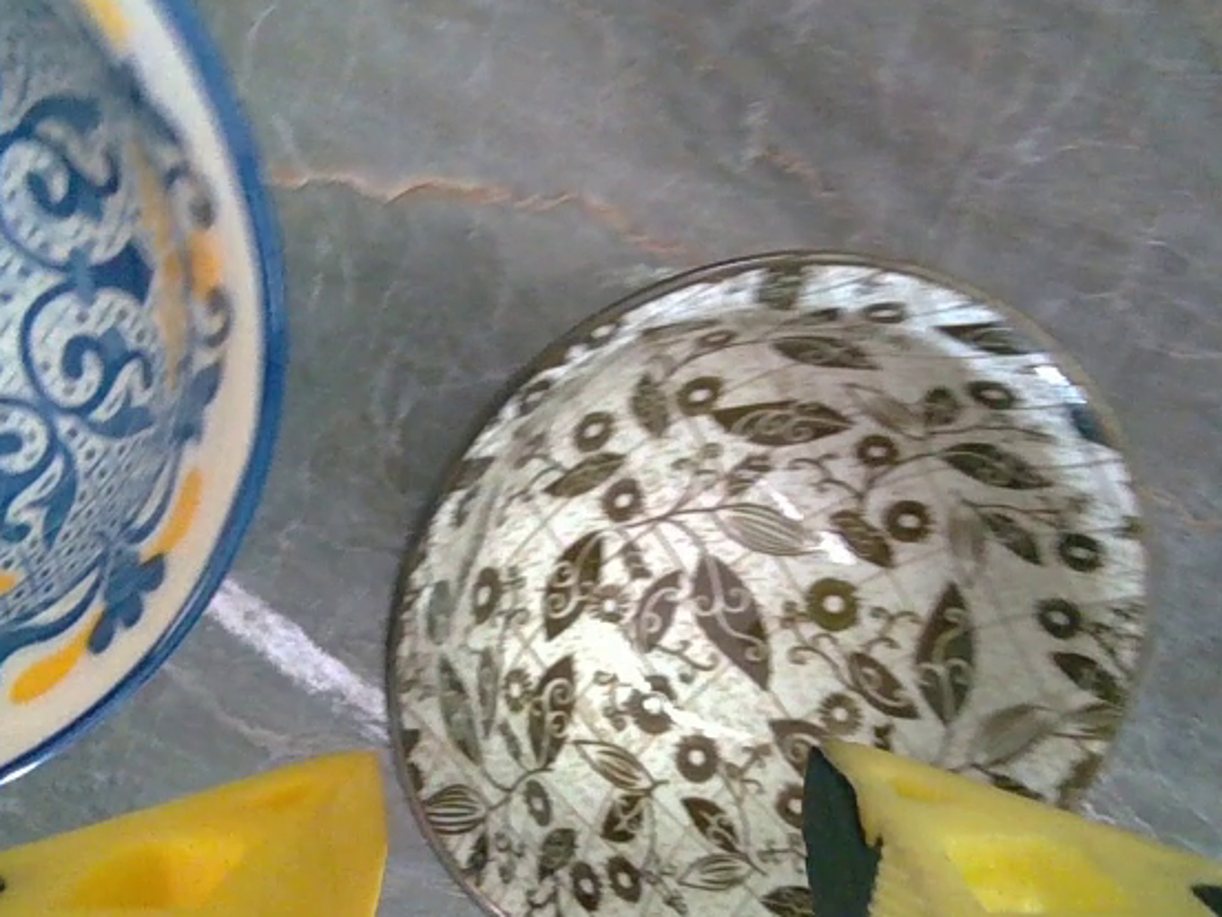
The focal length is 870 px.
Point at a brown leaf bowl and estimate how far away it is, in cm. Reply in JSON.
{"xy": [769, 581], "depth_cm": 17.5}
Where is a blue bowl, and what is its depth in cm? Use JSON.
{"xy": [38, 337], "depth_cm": 12.8}
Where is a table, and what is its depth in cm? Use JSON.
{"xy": [769, 94], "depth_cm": 16.4}
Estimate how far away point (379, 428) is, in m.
0.165
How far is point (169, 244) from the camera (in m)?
0.114
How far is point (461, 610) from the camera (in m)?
0.138
